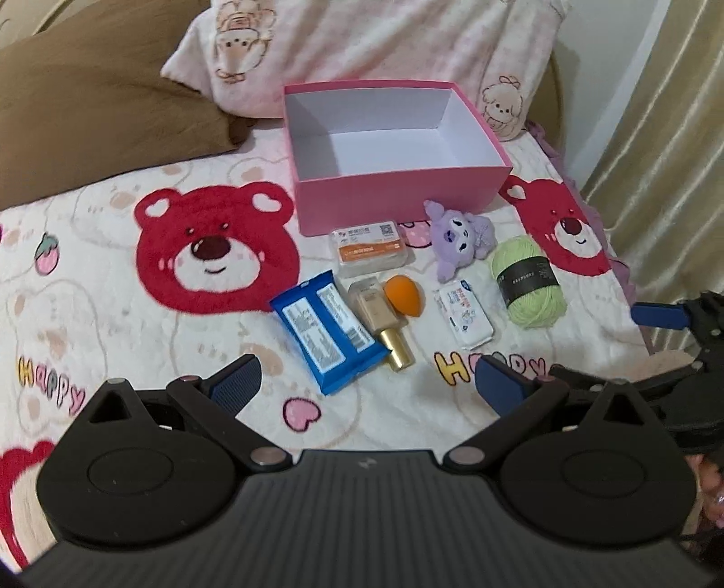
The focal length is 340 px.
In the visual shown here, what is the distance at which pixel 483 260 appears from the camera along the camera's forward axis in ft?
1.49

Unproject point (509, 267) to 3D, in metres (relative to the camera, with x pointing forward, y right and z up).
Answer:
(0.393, 0.181, 0.013)

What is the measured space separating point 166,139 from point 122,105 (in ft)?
0.35

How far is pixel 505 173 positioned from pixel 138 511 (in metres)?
0.47

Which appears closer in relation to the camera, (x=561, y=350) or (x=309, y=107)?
(x=561, y=350)

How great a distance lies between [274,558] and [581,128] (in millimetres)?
1212

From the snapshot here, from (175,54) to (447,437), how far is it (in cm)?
62.4

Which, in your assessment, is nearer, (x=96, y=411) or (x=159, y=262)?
(x=96, y=411)

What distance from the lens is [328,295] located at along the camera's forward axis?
0.38 metres

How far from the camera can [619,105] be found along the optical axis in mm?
730

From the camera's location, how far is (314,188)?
0.36 m

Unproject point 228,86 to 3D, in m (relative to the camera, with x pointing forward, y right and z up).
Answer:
(0.421, -0.204, 0.288)

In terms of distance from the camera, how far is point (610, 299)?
442 millimetres

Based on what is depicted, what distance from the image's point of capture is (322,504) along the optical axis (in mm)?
48

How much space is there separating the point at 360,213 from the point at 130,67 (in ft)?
1.46

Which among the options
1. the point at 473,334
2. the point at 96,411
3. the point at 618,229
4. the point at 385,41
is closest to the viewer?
the point at 96,411

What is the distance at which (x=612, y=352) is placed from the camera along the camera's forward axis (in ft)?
1.31

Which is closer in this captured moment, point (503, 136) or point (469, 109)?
point (469, 109)

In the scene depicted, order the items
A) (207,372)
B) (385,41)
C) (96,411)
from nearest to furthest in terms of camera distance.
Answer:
(96,411) → (207,372) → (385,41)

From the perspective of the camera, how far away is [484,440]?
2.49 inches

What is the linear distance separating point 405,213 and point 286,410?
28.6 cm

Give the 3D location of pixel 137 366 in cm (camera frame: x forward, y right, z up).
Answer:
(31.4, -25.9, -10.2)

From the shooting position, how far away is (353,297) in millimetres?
394
